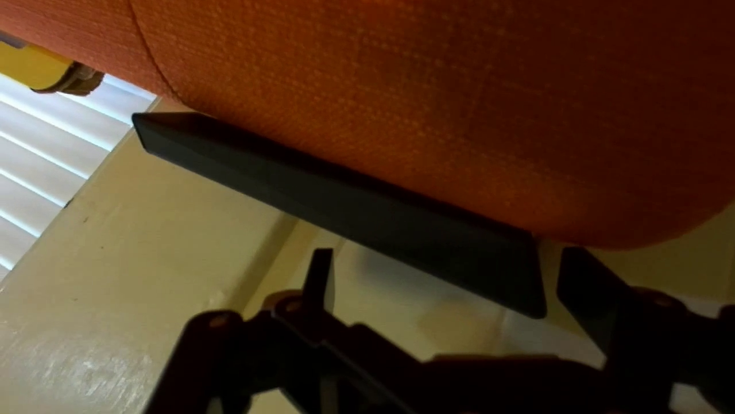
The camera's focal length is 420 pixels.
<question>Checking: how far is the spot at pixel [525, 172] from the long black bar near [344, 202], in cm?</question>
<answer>6.4 cm</answer>
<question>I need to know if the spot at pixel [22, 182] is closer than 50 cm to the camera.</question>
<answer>Yes</answer>
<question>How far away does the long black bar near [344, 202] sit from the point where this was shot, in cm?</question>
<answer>15.7 cm</answer>
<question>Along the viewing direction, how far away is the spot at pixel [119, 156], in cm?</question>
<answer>24.5 cm</answer>
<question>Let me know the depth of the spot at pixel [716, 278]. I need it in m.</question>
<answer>0.176 m</answer>
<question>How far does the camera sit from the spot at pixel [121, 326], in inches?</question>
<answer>7.7 in</answer>
